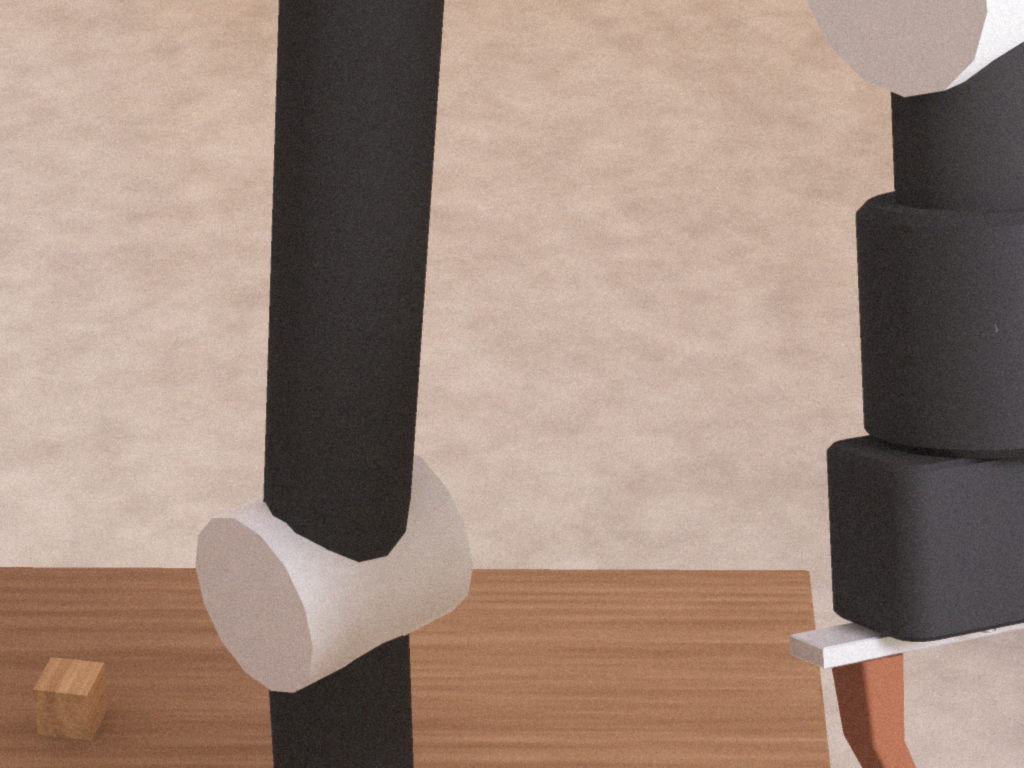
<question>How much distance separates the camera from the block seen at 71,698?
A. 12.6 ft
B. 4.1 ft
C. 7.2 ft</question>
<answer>B</answer>
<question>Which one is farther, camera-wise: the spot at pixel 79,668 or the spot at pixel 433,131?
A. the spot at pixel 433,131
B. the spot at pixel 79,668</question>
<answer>B</answer>
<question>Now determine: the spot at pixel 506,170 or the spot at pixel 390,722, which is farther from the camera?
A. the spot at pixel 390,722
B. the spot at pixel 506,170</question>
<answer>B</answer>
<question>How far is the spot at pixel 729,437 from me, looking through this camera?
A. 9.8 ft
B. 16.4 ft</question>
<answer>A</answer>
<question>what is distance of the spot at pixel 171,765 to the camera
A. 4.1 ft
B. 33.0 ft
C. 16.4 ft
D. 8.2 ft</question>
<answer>A</answer>
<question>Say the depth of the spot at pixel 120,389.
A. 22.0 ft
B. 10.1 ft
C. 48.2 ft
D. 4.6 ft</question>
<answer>B</answer>
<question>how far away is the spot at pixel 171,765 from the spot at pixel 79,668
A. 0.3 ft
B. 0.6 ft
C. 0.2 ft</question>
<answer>C</answer>
